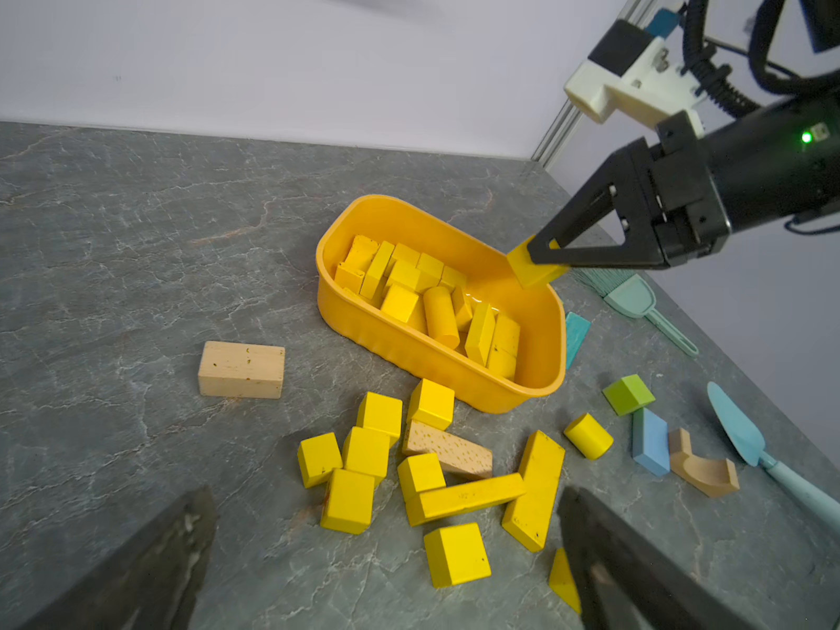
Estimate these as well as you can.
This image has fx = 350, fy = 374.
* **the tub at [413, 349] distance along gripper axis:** 19.4 cm
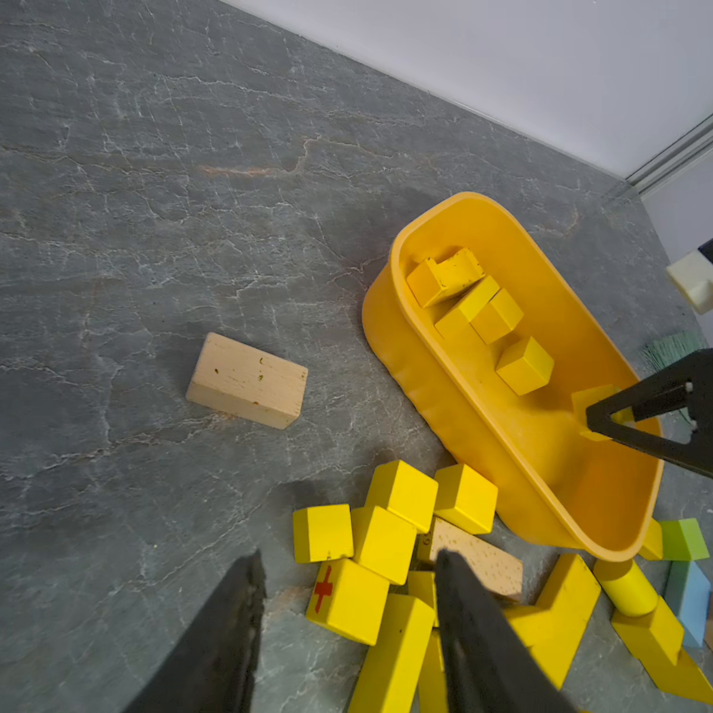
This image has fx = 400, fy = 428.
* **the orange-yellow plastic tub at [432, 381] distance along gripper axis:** 15.6 cm
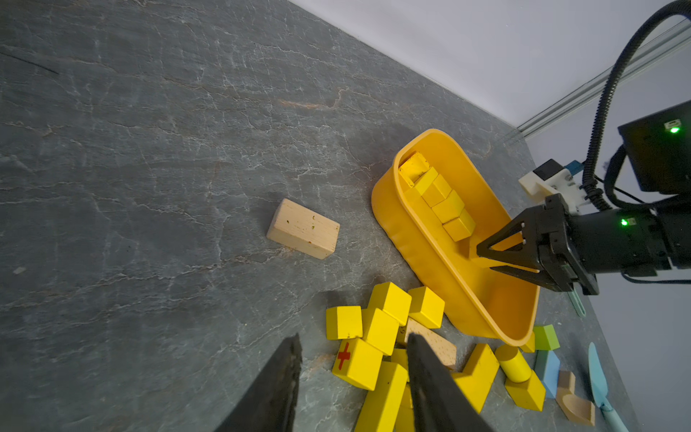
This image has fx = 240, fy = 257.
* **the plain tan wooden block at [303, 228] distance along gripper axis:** 12.7 cm
